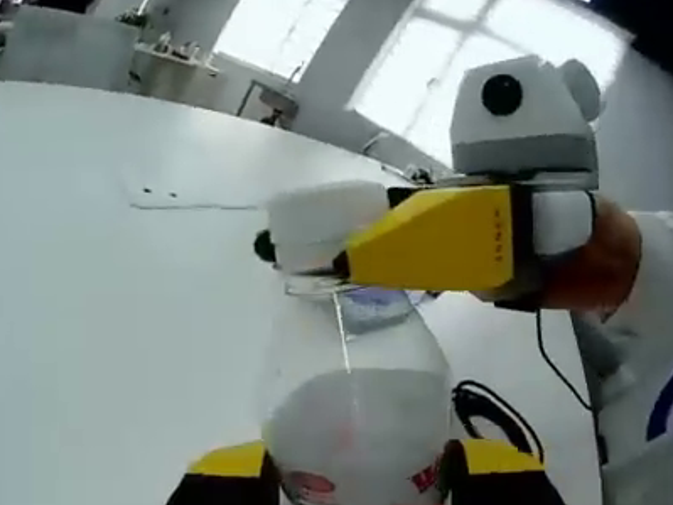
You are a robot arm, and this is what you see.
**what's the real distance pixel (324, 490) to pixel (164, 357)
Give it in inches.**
6.2

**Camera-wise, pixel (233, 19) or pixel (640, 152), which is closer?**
pixel (640, 152)

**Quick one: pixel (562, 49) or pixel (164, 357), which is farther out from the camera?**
pixel (562, 49)

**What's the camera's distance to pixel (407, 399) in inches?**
3.1

